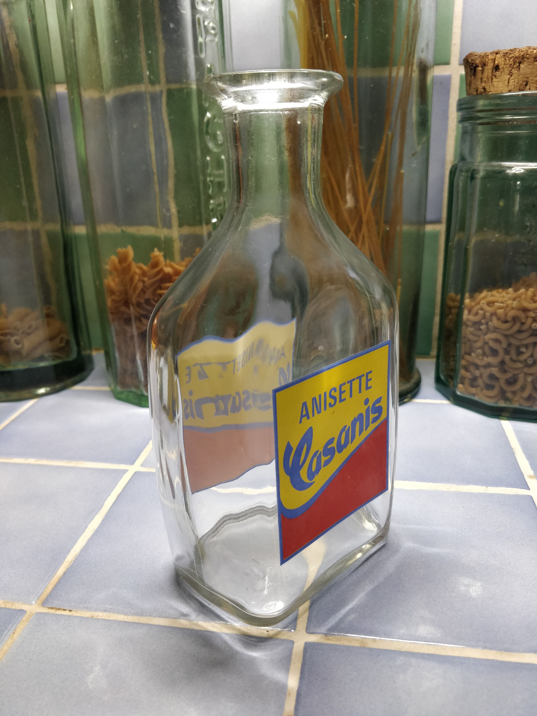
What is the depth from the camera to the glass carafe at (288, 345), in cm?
21.0
